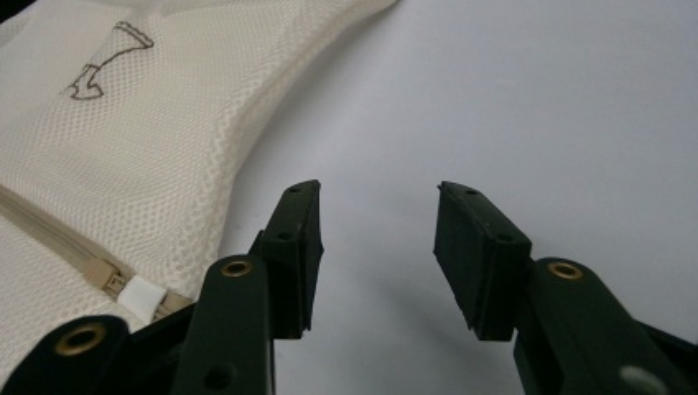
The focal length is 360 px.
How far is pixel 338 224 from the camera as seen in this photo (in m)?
0.155

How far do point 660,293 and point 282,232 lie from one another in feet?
0.405

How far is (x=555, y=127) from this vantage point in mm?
157

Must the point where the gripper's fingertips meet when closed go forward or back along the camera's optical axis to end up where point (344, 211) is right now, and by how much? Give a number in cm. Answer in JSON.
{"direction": "forward", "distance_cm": 4.5}

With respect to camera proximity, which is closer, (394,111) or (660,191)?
(660,191)

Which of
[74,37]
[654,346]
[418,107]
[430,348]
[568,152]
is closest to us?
[654,346]

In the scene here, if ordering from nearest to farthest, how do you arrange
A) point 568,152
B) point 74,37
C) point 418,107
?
1. point 568,152
2. point 418,107
3. point 74,37

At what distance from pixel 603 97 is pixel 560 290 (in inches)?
5.43

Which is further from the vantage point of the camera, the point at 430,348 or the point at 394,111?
the point at 394,111

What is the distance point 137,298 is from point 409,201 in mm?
124

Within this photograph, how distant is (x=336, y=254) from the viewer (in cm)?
14.7

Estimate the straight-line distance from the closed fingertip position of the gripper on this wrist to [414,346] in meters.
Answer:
0.048

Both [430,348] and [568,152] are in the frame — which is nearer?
[430,348]

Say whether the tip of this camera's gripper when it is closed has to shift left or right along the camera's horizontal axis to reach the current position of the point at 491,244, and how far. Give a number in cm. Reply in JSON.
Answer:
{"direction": "right", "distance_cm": 2.0}

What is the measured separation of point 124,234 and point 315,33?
0.145m

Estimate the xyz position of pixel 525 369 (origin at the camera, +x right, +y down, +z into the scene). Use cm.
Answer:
(3.4, 3.3, 6.8)

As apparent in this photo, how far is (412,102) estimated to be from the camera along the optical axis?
184 mm

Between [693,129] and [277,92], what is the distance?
0.186m

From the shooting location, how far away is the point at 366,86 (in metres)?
0.197

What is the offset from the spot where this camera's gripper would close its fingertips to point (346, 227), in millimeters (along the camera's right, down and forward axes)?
(-10, 7, 41)

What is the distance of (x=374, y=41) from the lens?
0.711 feet

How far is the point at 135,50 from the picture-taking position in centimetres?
25.7

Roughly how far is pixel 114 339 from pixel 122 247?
0.461 ft

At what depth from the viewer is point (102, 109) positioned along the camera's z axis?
0.238 m

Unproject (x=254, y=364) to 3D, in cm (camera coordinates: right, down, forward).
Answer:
(-1.2, 2.2, 4.7)

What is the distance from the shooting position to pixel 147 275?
6.32 inches

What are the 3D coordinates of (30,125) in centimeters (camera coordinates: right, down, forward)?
(-21.7, -4.9, 24.3)
